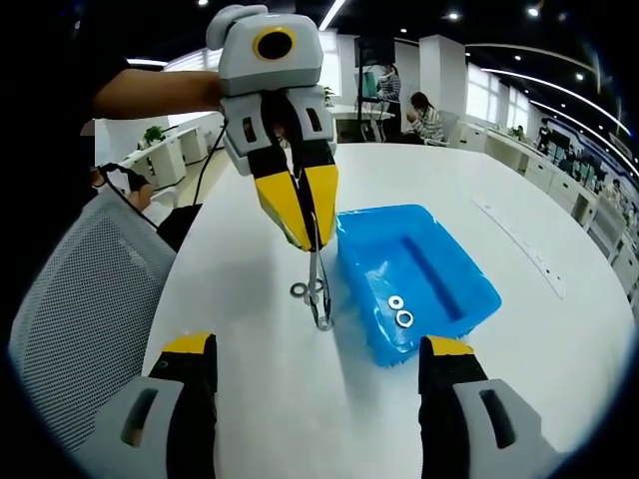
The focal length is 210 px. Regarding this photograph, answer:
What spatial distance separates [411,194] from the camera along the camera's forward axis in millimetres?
391

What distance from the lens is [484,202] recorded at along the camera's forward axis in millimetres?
372

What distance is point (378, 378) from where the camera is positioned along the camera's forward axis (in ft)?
0.479

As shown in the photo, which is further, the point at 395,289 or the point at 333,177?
the point at 395,289

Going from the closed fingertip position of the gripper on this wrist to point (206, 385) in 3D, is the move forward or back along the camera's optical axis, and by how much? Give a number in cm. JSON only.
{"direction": "back", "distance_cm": 6.5}

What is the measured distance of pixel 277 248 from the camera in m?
0.277

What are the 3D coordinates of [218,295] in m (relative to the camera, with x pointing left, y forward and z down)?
(0.118, 0.217, 0.059)

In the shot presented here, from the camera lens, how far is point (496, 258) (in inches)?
9.40

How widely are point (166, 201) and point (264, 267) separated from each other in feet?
3.390

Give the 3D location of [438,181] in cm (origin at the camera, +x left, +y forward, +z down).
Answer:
(-29.1, 44.8, -15.6)

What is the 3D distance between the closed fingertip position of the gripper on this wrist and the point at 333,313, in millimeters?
76

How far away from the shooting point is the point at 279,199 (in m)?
0.114

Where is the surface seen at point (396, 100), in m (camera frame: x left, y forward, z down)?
(-0.700, 1.527, -1.332)

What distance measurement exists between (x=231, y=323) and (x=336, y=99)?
4.321 m

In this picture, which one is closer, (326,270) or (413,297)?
(413,297)

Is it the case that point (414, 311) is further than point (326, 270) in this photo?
No

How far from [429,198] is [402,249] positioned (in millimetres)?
188

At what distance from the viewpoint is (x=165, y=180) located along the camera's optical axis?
252.9 cm

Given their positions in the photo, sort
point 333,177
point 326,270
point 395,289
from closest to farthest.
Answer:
point 333,177
point 395,289
point 326,270

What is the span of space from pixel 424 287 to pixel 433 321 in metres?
0.045

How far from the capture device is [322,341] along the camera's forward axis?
0.581ft

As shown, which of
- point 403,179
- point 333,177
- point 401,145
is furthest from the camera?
point 401,145

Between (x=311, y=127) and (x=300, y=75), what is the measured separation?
48 millimetres

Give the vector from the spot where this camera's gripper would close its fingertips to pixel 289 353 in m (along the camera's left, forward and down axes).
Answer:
(0.033, 0.043, 0.036)

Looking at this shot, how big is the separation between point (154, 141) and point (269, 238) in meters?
3.800

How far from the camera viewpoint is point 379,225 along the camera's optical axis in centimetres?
25.8

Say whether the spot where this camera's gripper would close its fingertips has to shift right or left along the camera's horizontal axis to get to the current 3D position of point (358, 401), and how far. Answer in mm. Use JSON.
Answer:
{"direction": "right", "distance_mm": 26}
